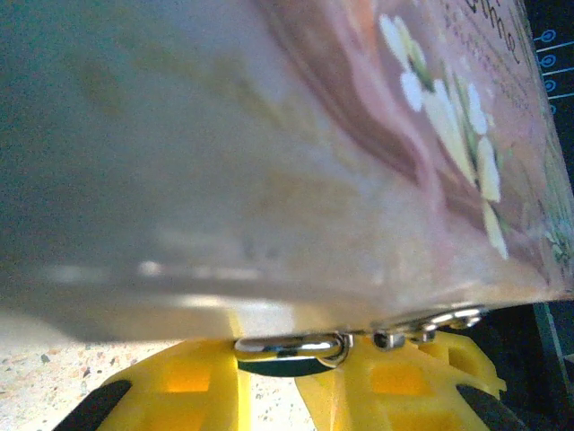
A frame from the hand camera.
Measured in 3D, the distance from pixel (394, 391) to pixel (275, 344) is 1 inch.
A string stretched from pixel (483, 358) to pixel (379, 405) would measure 3 inches.
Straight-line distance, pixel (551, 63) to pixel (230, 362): 26 inches.
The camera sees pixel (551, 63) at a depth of 20 inches.
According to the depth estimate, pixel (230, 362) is 3 inches from the camera.
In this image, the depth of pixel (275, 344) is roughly 3 inches.
